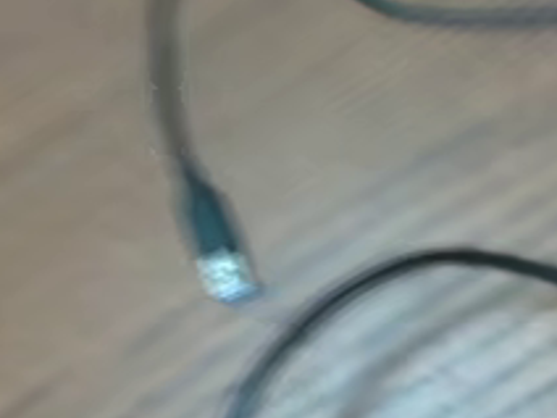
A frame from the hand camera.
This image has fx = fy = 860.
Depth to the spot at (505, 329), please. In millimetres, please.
It's 251 mm away.
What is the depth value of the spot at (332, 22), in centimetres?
Roughly 30.0 cm.
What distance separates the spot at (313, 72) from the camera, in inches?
Roughly 11.7 in.
